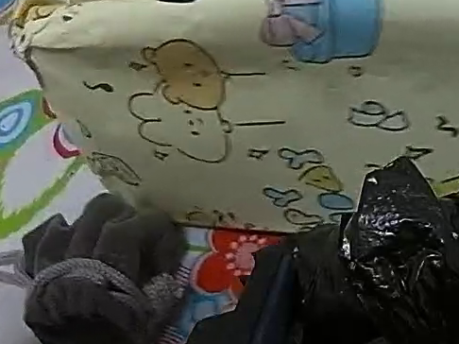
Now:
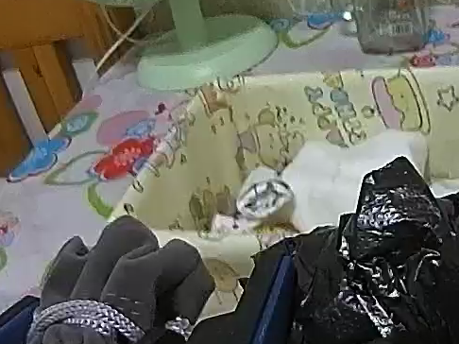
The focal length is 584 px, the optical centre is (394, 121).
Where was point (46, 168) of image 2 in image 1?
[2, 9]
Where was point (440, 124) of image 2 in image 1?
out of view
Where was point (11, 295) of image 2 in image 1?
out of view
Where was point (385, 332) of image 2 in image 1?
moved
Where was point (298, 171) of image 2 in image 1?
out of view
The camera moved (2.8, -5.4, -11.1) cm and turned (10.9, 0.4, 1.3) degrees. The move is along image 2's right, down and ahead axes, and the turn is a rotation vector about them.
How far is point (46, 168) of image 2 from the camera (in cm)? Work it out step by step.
Same point in image 1: (2, 9)
Lens distortion: too large to triangulate
Depth ≈ 49.4 cm
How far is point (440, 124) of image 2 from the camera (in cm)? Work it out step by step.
Same point in image 1: out of view, so can't triangulate
Depth ≈ 36.9 cm
